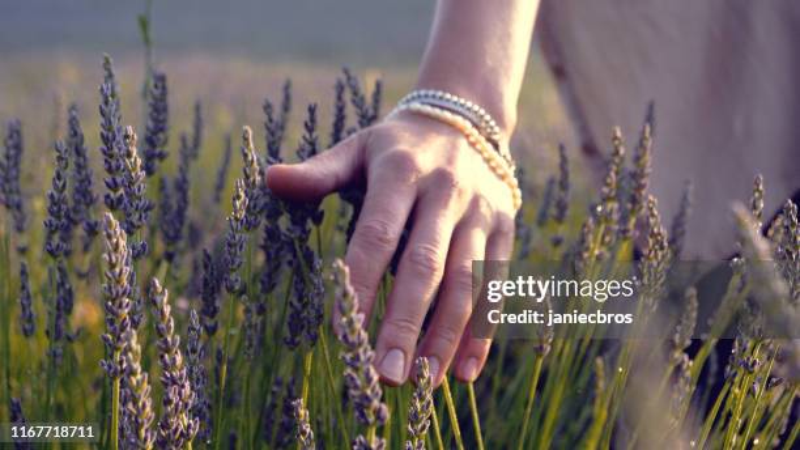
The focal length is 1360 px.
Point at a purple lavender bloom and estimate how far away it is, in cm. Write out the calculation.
Location: (358, 357)
Edges: (337, 260), (375, 445)
Size in pixels = √((375 − 337)² + (445 − 260)²) = 189 px
True size ≈ 6.4 cm
Distance from the camera = focal length × true size ÷ size in pixels = 1360 × 6.4 ÷ 189 = 46.1 cm
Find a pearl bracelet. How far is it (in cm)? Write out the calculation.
Location: (473, 143)
Edges: (404, 103), (520, 191)
Size in pixels = √((520 − 404)² + (191 − 103)²) = 146 px
True size ≈ 7.2 cm
Distance from the camera = focal length × true size ÷ size in pixels = 1360 × 7.2 ÷ 146 = 67.1 cm
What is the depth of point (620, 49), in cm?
91.9
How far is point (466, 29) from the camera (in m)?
0.689
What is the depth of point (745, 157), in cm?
87.0
